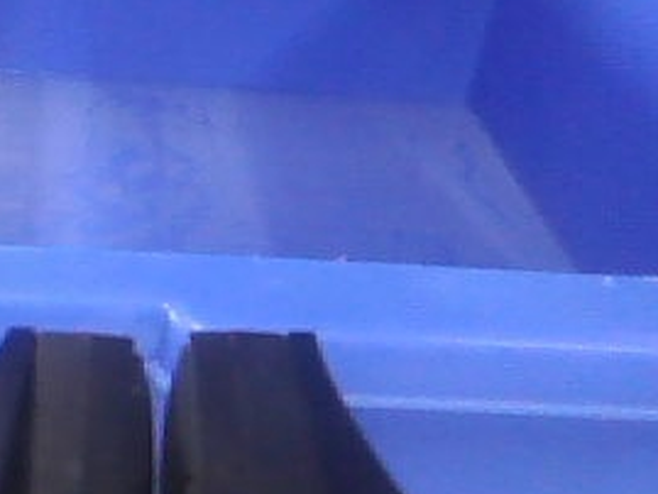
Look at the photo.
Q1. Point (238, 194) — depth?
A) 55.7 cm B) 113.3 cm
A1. A)

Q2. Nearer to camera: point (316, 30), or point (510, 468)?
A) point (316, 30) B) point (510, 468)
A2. B)

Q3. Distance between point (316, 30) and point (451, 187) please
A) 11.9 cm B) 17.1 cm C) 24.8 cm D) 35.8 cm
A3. A)

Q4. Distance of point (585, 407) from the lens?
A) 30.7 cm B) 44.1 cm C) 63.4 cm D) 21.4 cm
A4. D)

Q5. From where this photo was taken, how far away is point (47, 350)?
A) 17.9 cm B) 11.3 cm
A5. B)

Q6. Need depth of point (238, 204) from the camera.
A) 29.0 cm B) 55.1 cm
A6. B)

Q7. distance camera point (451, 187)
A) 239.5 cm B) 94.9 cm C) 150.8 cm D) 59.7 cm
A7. D)

